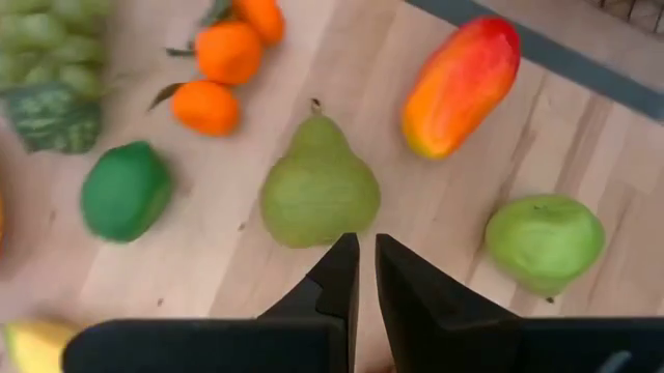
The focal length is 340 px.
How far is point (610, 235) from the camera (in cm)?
30.0
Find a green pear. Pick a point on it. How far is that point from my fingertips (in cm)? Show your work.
Where the fingertips would meet: at (365, 248), depth ≈ 11.0 cm
Green pear: at (319, 191), depth ≈ 19.9 cm
Ahead = object depth - fingertip depth = 19.9 - 11.0 = 8.9 cm
Right of the fingertips ≈ -1.9 cm
Down from the fingertips ≈ -1.8 cm
Straight-line distance = √(ahead² + right² + down²) = √(8.9² + (-1.9)² + (-1.8)²) = 9.3 cm
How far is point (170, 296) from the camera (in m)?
0.26
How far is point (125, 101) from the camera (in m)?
0.25
